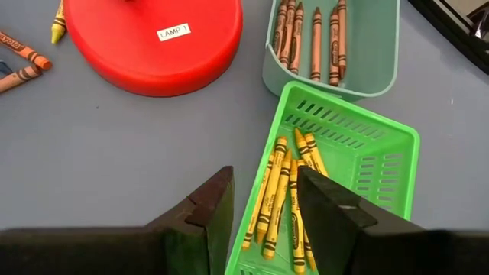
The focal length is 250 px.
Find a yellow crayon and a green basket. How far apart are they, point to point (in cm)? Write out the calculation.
Yellow crayon: at (272, 234), depth ≈ 19.8 cm
Green basket: at (367, 144), depth ≈ 21.8 cm
Gap in the image plane ≈ 11.1 cm
Depth gap = 21.8 - 19.8 = 2.0 cm
Straight-line distance = sqrt(gap in the image plane^2 + depth gap^2) = sqrt(11.1^2 + 2.0^2) = 11.3 cm
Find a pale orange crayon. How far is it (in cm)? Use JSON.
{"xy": [316, 17], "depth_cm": 25.2}
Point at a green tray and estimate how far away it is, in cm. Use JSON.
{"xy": [372, 15], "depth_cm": 23.5}
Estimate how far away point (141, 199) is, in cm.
19.5
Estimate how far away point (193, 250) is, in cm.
5.1
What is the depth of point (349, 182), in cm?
22.8
